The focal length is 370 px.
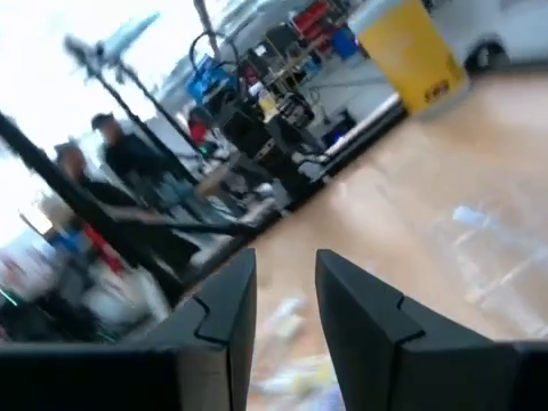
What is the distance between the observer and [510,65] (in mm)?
572

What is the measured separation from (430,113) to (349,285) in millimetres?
636

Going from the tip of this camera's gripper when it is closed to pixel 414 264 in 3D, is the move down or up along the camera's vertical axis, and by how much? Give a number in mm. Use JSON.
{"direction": "down", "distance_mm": 43}

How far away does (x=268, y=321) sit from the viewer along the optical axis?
49.3 centimetres

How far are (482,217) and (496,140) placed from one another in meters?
0.142

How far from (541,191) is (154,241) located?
702 mm

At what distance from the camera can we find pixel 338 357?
0.289 ft

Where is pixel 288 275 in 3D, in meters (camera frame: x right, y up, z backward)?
(0.021, -0.105, -0.558)

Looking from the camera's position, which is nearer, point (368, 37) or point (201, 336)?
point (201, 336)

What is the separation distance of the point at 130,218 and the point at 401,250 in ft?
1.822

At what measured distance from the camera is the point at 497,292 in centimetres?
29.9

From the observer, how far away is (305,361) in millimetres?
386

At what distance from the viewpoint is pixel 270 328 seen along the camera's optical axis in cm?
45.7

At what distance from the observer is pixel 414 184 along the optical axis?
0.513m

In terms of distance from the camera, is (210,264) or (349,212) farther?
(210,264)

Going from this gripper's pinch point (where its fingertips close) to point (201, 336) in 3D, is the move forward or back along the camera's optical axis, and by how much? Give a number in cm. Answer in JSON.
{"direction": "back", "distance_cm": 5.1}

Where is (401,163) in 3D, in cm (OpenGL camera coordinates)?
(20.0, 6.6, -59.3)

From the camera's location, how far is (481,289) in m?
0.312

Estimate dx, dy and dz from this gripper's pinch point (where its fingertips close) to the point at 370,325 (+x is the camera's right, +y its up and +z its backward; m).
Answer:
(0.013, -0.005, 0.040)

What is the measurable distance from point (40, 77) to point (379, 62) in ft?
11.513

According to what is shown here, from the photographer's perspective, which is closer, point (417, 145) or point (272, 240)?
point (417, 145)

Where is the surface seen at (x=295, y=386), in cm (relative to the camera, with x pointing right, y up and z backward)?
(1.9, -16.8, -34.5)

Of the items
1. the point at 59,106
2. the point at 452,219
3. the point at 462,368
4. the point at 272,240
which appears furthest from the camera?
the point at 59,106

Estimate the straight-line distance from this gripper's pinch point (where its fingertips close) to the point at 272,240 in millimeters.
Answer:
607

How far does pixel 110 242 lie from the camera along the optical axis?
760mm

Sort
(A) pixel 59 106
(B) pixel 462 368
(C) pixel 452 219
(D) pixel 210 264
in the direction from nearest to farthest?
(B) pixel 462 368
(C) pixel 452 219
(D) pixel 210 264
(A) pixel 59 106
